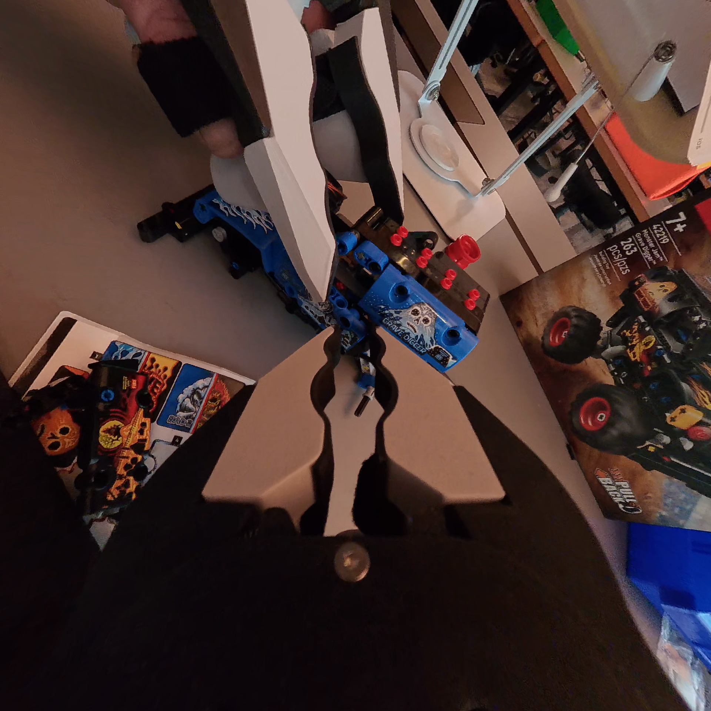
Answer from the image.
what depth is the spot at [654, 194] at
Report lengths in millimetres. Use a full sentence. In this image, the depth of the spot at [654, 194] is roughly 1246mm.
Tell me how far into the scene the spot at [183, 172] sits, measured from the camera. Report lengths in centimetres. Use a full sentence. The z-distance from the camera to the spot at [183, 172] is 19.0cm.
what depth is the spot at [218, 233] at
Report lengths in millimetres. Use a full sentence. The distance between the lens and the spot at [218, 233] is 168mm.
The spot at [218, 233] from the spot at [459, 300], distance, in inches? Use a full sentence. The distance separating the spot at [218, 233] and the spot at [459, 300] is roughly 5.4in.
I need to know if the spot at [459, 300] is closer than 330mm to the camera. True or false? true
